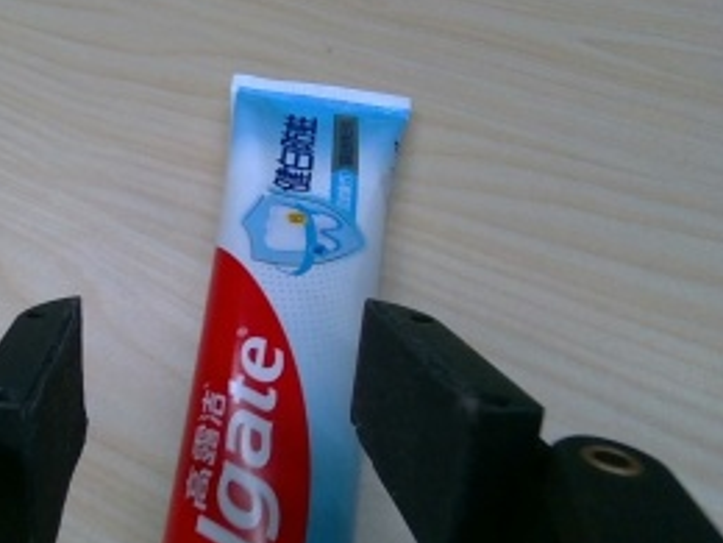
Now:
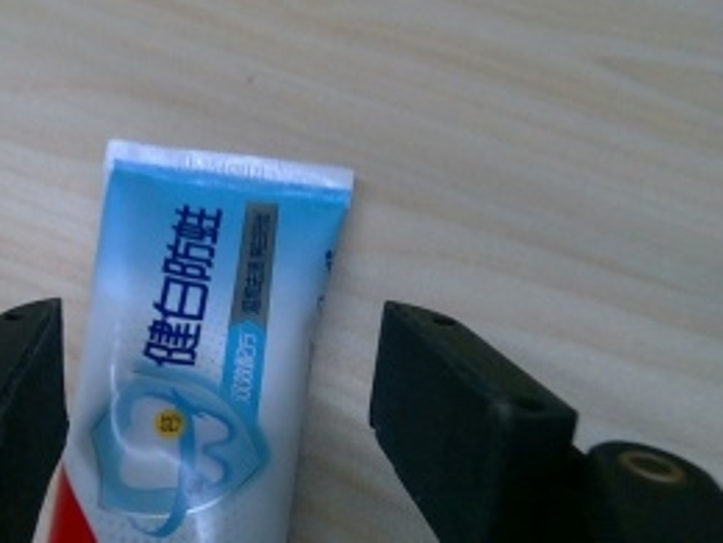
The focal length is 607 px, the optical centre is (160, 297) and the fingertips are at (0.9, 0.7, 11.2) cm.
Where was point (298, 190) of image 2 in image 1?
[373, 108]
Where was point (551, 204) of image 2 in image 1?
[555, 126]
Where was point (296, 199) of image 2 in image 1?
[371, 113]
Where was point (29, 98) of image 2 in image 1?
[165, 59]
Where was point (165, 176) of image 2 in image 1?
[277, 97]
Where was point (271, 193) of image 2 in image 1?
[353, 110]
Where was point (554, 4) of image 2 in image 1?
[550, 6]
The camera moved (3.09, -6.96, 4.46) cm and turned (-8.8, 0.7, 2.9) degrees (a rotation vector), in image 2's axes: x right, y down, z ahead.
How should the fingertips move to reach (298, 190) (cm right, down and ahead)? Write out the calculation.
Match in image 1: (373, 108)
Lens distortion: small
With the camera's turn undone = (373, 108) rotated by (8.8, -0.7, -2.9) degrees = (365, -11)
Shift in y = -11 - 190 = -201 px
Pixels from centre = -11 - 297 = -308 px
Depth = (focal length * move down - pixels from centre * move ahead) / shift = (607 * (-6.96) - (-308) * 4.46) / (-201) = (-4224.72 - (-1373.68)) / (-201) = -2851.04 / (-201) = 14.2 cm
Right of the camera = (x - centre x) * depth / focal length = (298 - 160) * 14.2 / 607 = 3.2 cm
Down from the camera = (y - centre y) * depth / focal length = (190 - 297) * 14.2 / 607 = -2.5 cm
From the fingertips = (right, down, depth) - fingertips = (3.2, -2.5, 14.2) - (0.9, 0.7, 11.2) = (2.3, -3.2, 3.0) cm
If I closed now, would that point be between the fingertips? no
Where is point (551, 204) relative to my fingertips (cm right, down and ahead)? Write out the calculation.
Match in image 1: (555, 126)
Lens distortion: small
With the camera's turn undone = (555, 126) rotated by (8.8, -0.7, -2.9) degrees = (556, 1)
Shift in y = 1 - 204 = -203 px
Pixels from centre = 1 - 297 = -296 px
Depth = (focal length * move down - pixels from centre * move ahead) / shift = (607 * (-6.96) - (-296) * 4.46) / (-203) = (-4224.72 - (-1320.16)) / (-203) = -2904.56 / (-203) = 14.3 cm
Right of the camera = (x - centre x) * depth / focal length = (551 - 160) * 14.3 / 607 = 9.2 cm
Down from the camera = (y - centre y) * depth / focal length = (204 - 297) * 14.3 / 607 = -2.2 cm
From the fingertips = (right, down, depth) - fingertips = (9.2, -2.2, 14.3) - (0.9, 0.7, 11.2) = (8.3, -2.9, 3.1) cm
If I closed now, would that point be between the fingertips? no
